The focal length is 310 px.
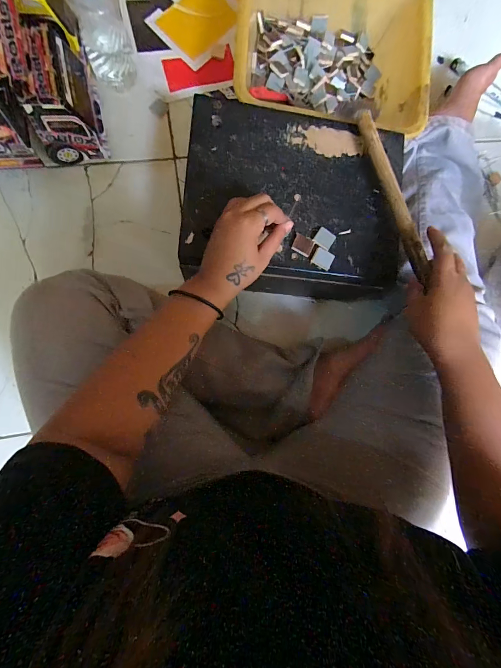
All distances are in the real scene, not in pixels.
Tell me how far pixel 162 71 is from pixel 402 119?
1.281 feet

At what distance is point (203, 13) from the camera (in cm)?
51.3

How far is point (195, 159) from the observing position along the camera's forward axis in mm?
367

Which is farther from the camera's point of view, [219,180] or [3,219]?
[3,219]

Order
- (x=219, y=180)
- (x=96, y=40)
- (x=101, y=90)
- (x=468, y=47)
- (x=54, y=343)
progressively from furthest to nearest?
1. (x=468, y=47)
2. (x=101, y=90)
3. (x=96, y=40)
4. (x=219, y=180)
5. (x=54, y=343)

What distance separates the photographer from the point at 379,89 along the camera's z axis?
1.692 ft

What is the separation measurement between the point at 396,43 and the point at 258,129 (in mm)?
320

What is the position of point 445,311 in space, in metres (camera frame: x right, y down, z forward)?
(0.195, -0.023, 0.305)

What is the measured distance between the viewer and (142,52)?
1.643ft

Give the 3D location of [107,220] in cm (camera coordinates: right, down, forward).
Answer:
(-22.8, -18.1, 48.7)

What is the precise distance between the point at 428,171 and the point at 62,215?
58.1 cm

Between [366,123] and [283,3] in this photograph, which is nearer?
[366,123]

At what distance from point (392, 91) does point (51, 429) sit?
2.110 ft

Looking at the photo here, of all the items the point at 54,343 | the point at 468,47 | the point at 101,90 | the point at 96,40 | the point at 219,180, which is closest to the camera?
the point at 54,343

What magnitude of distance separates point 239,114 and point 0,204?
0.38m

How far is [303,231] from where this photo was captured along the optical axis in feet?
1.25

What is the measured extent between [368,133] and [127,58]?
1.225 ft

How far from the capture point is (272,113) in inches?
15.07

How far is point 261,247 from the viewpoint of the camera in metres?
0.33

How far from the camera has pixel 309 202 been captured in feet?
1.27

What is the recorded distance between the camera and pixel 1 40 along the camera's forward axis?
314mm

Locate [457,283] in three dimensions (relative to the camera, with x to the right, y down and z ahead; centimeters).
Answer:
(20.6, -5.0, 30.5)
